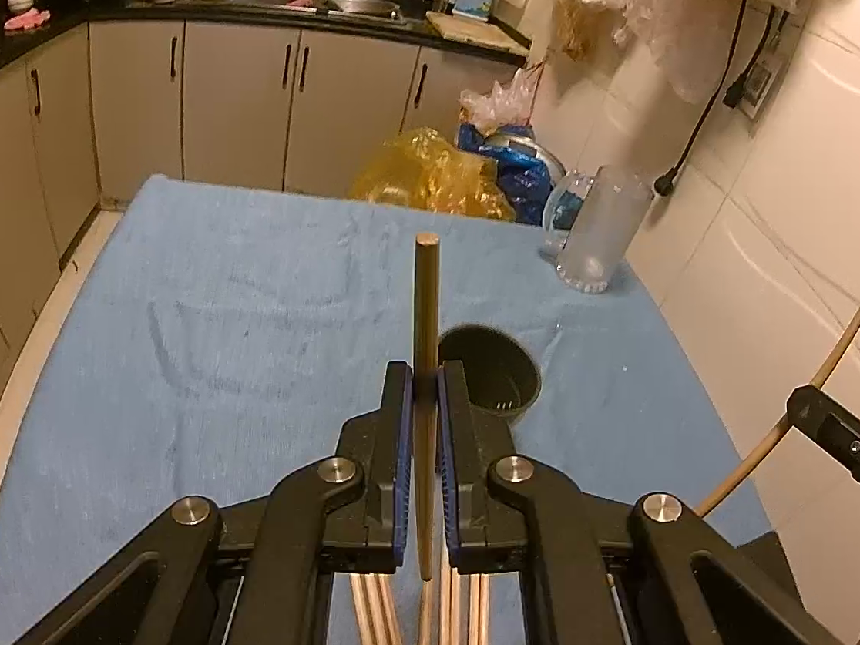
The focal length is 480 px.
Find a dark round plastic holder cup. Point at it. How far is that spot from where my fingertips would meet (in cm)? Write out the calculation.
Where the fingertips would meet: pixel (424, 375), depth ≈ 13.1 cm
Dark round plastic holder cup: pixel (499, 371), depth ≈ 35.7 cm
Forward = object depth − fingertip depth = 35.7 − 13.1 = 22.6 cm
Right of the fingertips ≈ 5.8 cm
Down from the fingertips ≈ 5.7 cm
Distance = √(forward² + right² + down²) = √(22.6² + 5.8² + 5.7²) = 24.0 cm
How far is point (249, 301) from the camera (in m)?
0.447
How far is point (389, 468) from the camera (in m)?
0.086
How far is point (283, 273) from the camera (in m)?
0.491
